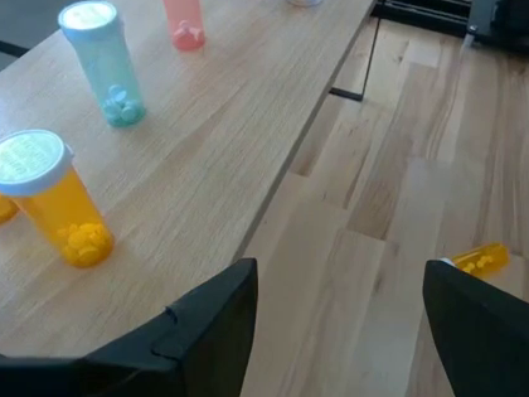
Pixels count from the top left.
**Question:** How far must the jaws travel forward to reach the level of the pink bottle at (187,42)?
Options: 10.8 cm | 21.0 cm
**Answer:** 21.0 cm

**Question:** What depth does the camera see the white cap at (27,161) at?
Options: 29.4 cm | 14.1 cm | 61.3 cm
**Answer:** 14.1 cm

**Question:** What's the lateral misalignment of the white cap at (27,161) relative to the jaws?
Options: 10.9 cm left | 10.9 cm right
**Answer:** 10.9 cm left

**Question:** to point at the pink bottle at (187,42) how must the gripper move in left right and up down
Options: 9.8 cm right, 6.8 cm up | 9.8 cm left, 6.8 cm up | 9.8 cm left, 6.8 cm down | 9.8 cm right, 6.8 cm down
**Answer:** 9.8 cm left, 6.8 cm up

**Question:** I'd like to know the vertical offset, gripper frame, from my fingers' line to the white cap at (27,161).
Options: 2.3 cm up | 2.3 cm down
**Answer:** 2.3 cm up

